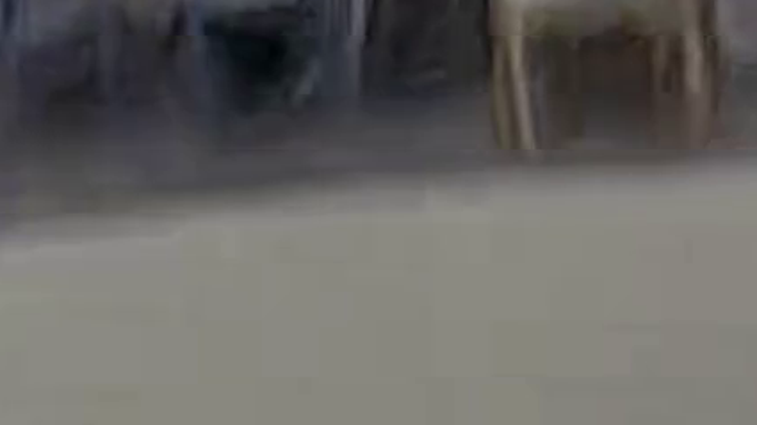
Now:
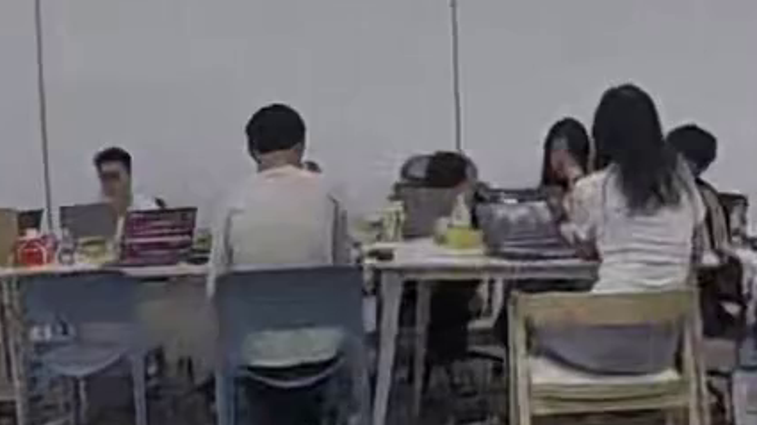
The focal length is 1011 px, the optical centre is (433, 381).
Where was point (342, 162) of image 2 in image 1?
out of view
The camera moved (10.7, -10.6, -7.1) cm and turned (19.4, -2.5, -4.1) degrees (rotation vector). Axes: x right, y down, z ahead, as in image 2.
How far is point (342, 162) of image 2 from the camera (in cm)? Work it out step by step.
In image 1: out of view, so can't triangulate
Depth by eye ≈ 580.9 cm
